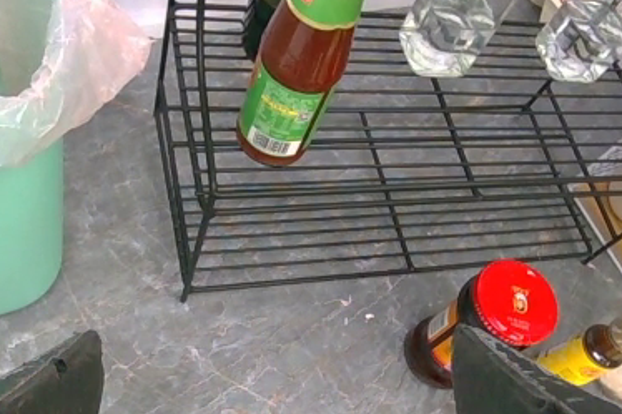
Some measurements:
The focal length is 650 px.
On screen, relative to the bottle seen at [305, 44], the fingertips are lower.
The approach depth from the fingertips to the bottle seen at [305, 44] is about 244 mm.
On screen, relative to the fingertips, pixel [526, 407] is lower.
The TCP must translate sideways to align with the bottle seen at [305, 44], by 15 mm right.
